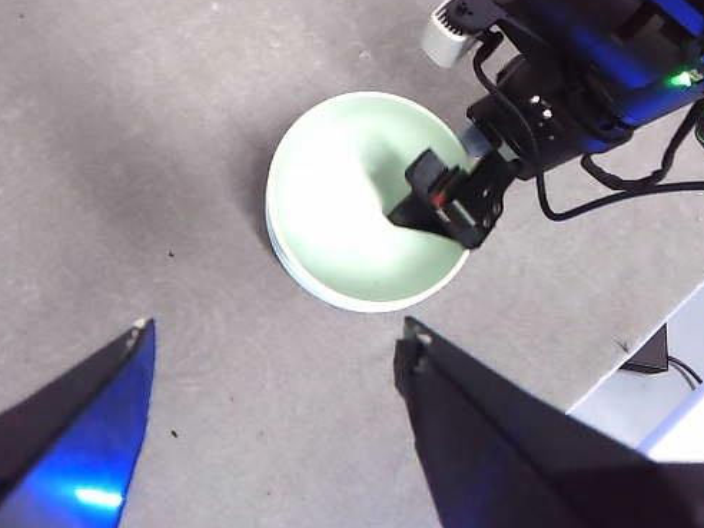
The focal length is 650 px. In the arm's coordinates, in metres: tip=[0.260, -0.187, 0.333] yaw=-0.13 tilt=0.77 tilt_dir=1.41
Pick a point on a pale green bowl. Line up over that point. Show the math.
Pale green bowl: pixel (335, 179)
Going straight down, the gripper lands at: (265, 449)
Error right in the picture ≈ 0.049 m
Error up in the picture ≈ 0.180 m
Picture right, in the arm's axes = (cos(yaw), sin(yaw)) = (cos(-0.13), sin(-0.13)) = (0.992, -0.130)
Picture up, in the arm's axes = (-sin(yaw), cos(yaw)) = (0.130, 0.992)
Move = error right × picture right + error up × picture up = 0.049 × (0.992, -0.130) + 0.180 × (0.130, 0.992) = (0.072, 0.172) m
New position = tip + move = (0.260, -0.187) + (0.072, 0.172) = (0.332, -0.015) m
Length of the move = √(0.072² + 0.172²) = 0.186 m
Lined up already (within 0.02 m)? 0.186 ≥ 0.02, so no
